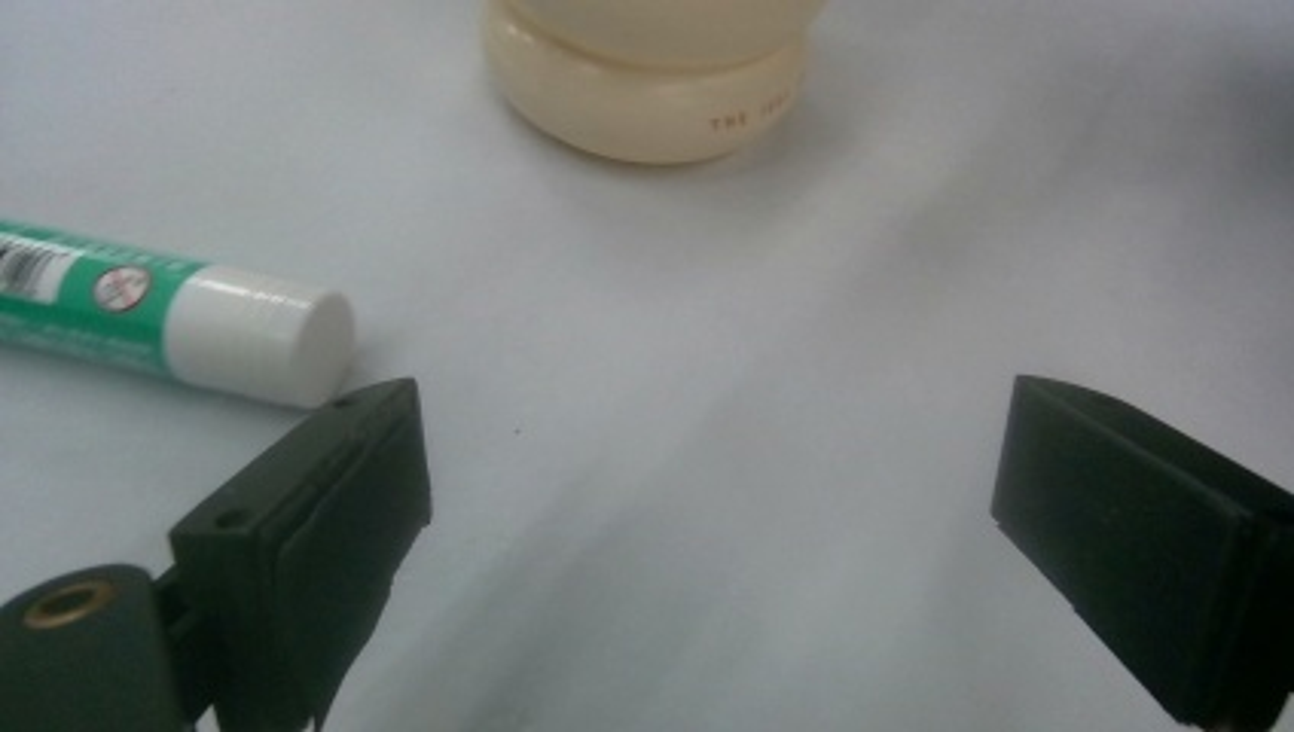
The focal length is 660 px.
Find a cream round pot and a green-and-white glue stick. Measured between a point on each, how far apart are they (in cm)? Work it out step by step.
Cream round pot: at (651, 74), depth ≈ 17.1 cm
Green-and-white glue stick: at (163, 315), depth ≈ 12.6 cm
Difference across the image ≈ 11.5 cm
Depth difference = 17.1 − 12.6 = 4.5 cm
Distance = √(difference across the image² + depth difference²) = √(11.5² + 4.5²) = 12.3 cm
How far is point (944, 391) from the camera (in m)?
0.168
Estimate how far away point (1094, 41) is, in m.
0.281
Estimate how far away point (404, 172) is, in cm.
18.6
